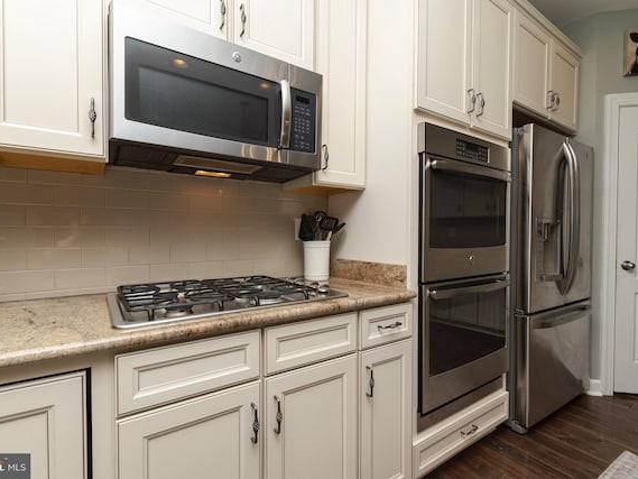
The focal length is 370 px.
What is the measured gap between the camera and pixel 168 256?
5.31 ft

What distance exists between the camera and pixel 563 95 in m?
2.67

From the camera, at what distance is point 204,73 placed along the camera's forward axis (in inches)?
51.0

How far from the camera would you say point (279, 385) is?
3.96ft

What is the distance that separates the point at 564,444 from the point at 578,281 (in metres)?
1.05

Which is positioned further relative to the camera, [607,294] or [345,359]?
[607,294]

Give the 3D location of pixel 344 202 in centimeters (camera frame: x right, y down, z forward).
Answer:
(14, -20, 199)

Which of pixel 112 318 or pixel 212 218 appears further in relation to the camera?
pixel 212 218

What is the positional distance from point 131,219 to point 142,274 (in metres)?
0.24

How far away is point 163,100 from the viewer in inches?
48.2

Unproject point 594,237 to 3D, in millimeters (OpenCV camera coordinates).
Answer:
(2090, -18, 2841)

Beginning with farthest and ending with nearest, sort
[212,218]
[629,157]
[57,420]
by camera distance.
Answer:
[629,157], [212,218], [57,420]

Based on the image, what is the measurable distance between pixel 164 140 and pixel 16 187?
1.93 ft

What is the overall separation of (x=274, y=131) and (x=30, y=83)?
0.78 meters

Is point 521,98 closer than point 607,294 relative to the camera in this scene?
Yes

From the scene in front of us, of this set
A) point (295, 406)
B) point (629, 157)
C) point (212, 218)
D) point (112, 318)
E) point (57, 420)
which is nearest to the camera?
point (57, 420)

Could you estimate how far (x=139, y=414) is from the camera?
94cm

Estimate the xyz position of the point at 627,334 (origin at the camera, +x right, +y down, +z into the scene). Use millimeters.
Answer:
(2286, 706, 2785)

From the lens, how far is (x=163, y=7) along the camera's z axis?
1246 mm

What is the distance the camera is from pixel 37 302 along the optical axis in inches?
50.3

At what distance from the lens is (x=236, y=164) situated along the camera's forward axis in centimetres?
151

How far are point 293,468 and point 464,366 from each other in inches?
40.6

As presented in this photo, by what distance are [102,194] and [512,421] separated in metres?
2.49
